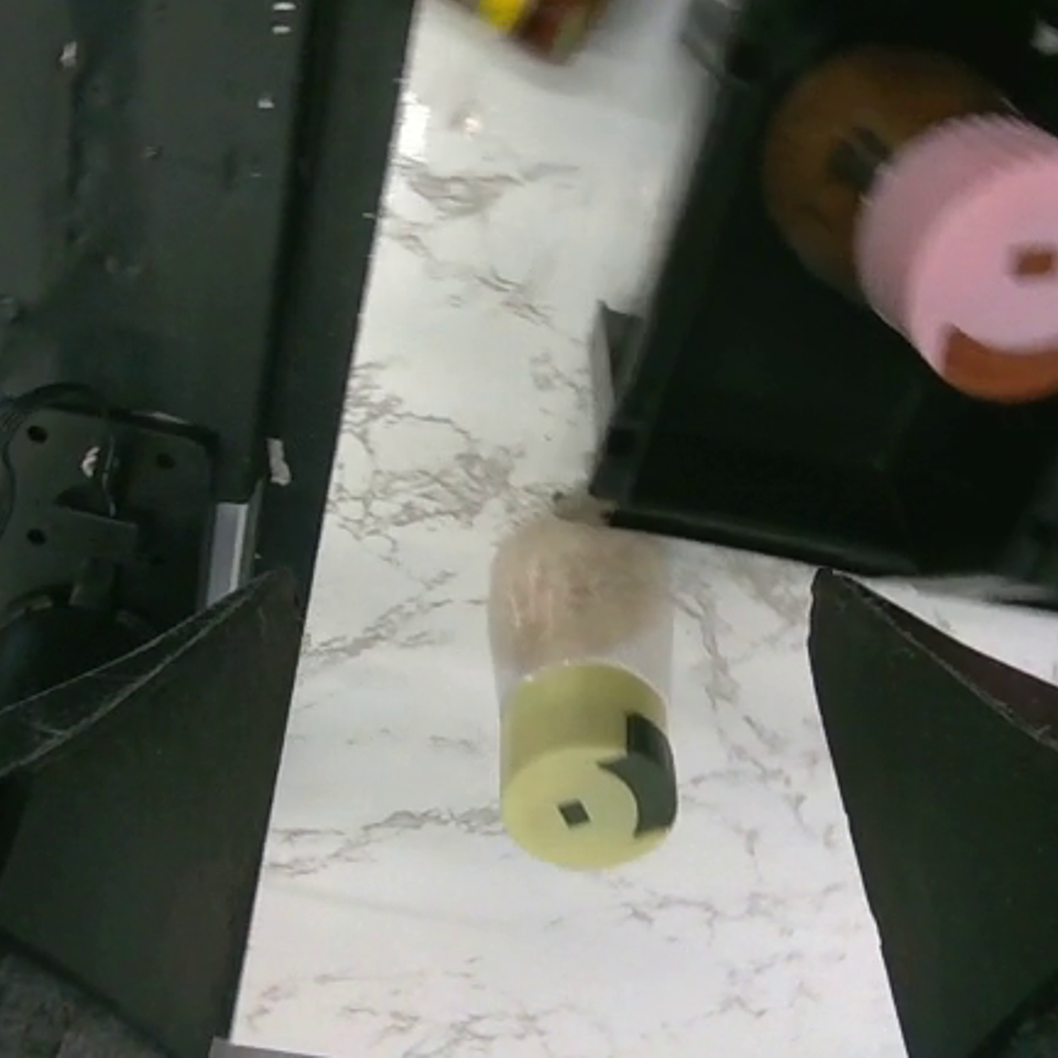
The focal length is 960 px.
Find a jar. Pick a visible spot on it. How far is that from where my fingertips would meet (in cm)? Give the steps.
Where the fingertips would meet: pixel (551, 606), depth ≈ 14.9 cm
Jar: pixel (581, 593), depth ≈ 29.6 cm
Forward = object depth - fingertip depth = 29.6 - 14.9 = 14.7 cm
Right of the fingertips ≈ 0.7 cm
Down from the fingertips ≈ 1.7 cm
Distance = √(forward² + right² + down²) = √(14.7² + 0.7² + 1.7²) = 14.8 cm
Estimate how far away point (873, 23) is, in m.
0.237
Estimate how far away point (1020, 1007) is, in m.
0.082
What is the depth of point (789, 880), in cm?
42.6
